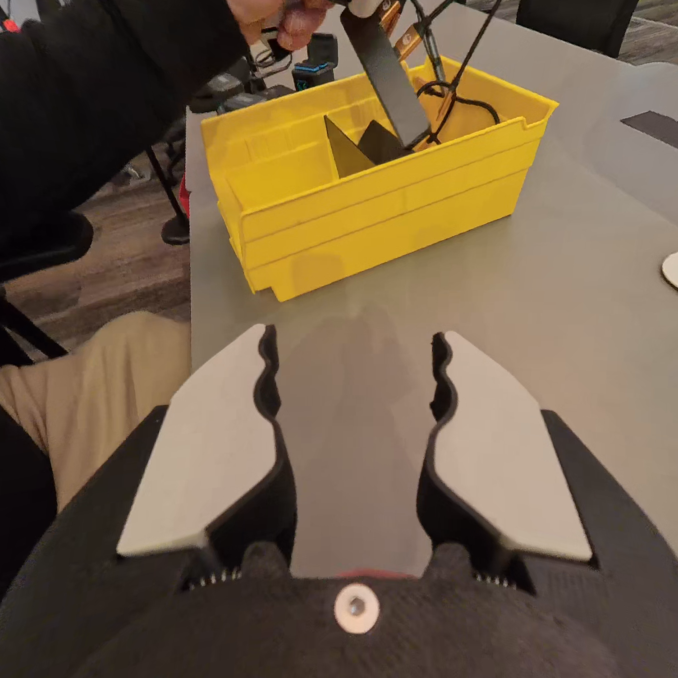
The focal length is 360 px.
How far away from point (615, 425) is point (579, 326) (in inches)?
3.42

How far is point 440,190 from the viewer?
327 mm

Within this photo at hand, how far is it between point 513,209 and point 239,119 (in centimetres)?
30.9

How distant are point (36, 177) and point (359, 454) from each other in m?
0.346

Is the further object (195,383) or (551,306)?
(551,306)

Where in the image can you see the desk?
(578,301)

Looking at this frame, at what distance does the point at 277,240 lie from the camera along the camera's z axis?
303 mm

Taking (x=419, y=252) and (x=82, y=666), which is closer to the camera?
(x=82, y=666)

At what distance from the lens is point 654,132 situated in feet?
1.460

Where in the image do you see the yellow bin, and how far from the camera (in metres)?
(372, 203), 0.308 metres

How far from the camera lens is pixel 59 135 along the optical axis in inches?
12.27

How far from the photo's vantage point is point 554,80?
599 millimetres

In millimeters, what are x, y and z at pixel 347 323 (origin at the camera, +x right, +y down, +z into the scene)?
(9, -12, 328)

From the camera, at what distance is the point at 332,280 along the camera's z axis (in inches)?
14.13

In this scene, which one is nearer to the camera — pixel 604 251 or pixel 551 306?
pixel 551 306

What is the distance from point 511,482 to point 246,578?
0.051m

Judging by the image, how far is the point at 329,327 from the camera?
0.329 metres

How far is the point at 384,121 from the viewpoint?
461 millimetres

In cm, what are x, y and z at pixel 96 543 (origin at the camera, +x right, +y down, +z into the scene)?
(-4.0, 3.4, 6.0)
